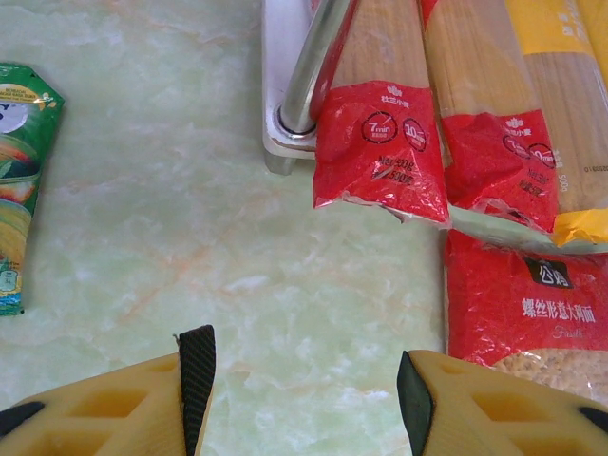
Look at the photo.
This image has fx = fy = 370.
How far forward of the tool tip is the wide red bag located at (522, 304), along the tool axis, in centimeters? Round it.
15 centimeters
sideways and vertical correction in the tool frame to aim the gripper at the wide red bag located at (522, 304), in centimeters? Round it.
Right 16 centimeters; down 11 centimeters
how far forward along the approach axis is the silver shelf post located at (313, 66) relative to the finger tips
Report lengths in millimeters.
128 millimeters
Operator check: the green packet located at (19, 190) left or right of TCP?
Left
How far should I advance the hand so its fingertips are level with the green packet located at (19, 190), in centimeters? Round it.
14 centimeters
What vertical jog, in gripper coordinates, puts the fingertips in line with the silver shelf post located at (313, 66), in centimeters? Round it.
Up 5 centimeters
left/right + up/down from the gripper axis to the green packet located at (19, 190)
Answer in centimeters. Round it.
Left 18 centimeters; down 2 centimeters
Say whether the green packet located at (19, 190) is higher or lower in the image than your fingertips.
Higher
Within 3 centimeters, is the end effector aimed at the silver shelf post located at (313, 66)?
No
